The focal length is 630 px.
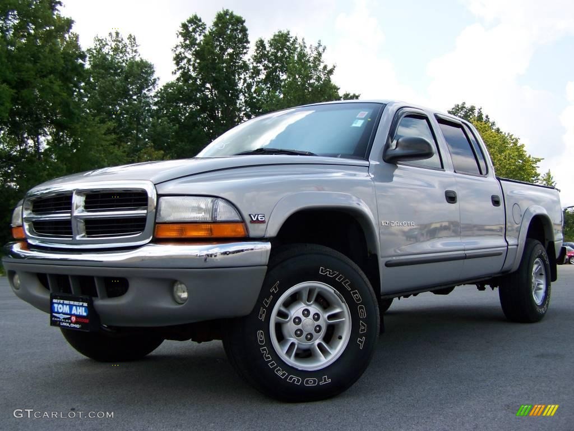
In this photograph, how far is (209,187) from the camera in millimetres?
3230

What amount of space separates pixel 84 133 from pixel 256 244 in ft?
96.5

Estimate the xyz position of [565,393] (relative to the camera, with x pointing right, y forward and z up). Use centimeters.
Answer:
(162, 369, -104)

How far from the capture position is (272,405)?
3408 mm

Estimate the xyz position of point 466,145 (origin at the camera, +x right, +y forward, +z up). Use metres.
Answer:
(1.64, 5.77, 0.64)

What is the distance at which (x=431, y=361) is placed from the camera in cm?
462

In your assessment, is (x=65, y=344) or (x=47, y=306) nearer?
(x=47, y=306)

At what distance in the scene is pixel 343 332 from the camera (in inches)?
142

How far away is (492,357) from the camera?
4.74 m

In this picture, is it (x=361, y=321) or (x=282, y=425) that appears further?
(x=361, y=321)

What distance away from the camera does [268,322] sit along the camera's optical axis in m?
3.32

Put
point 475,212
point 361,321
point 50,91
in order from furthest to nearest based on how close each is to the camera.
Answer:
point 50,91 > point 475,212 > point 361,321

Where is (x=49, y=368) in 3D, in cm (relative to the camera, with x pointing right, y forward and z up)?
(-167, 445, -107)

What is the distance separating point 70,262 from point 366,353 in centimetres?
171

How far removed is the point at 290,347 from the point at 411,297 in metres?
6.40

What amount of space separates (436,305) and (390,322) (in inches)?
74.1

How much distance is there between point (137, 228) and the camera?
10.6 feet

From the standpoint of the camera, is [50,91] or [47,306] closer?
[47,306]

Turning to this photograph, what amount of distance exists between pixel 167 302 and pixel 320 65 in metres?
34.2

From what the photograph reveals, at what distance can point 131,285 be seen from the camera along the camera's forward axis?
10.3ft

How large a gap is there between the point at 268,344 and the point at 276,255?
1.58 ft

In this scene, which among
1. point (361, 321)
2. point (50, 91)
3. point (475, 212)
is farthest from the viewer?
point (50, 91)

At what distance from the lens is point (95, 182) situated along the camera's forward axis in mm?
3400
